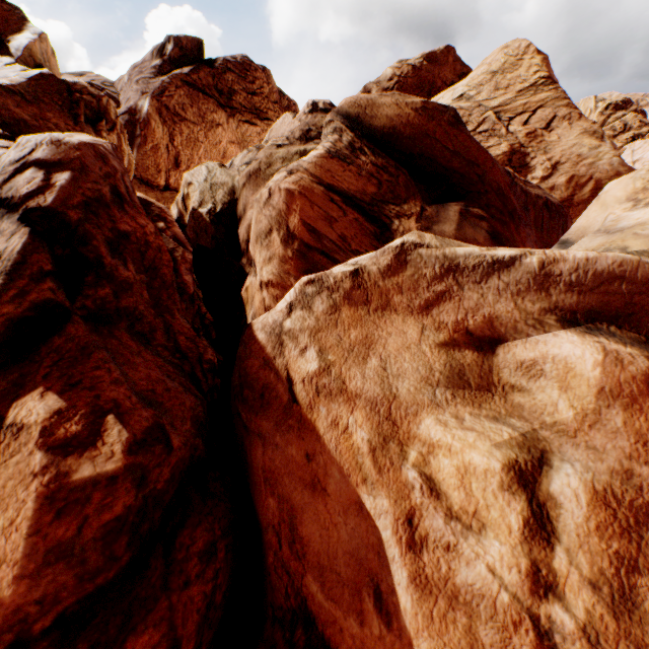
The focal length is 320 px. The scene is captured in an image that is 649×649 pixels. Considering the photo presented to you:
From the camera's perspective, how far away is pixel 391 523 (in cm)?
423

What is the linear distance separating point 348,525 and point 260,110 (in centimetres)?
3819

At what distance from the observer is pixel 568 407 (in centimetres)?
364

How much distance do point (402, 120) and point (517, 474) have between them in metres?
10.5

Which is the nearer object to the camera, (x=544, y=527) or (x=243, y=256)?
(x=544, y=527)

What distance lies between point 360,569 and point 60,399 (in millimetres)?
4263

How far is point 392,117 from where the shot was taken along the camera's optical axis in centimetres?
1037

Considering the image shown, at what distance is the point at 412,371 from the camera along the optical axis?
483 centimetres

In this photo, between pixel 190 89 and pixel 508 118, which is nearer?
pixel 190 89

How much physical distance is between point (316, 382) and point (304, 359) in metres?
0.45

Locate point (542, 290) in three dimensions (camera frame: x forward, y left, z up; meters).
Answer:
(4.09, -2.74, 0.43)

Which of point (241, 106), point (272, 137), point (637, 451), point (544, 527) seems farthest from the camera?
point (241, 106)

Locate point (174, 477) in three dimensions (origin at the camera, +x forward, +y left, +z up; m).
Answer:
(4.21, 1.94, -1.98)

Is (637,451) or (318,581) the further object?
(318,581)

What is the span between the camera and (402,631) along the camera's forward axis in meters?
3.91

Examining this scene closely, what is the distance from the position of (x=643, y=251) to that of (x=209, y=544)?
6595 mm

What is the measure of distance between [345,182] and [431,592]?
30.7ft

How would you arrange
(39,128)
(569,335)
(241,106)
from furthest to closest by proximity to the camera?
(241,106), (39,128), (569,335)

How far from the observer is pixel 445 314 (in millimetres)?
4840

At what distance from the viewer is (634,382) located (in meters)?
3.37

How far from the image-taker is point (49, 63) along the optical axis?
1491cm

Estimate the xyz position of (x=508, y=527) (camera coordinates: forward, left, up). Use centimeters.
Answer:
(368, -209, -230)

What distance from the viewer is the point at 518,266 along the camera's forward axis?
13.8 ft
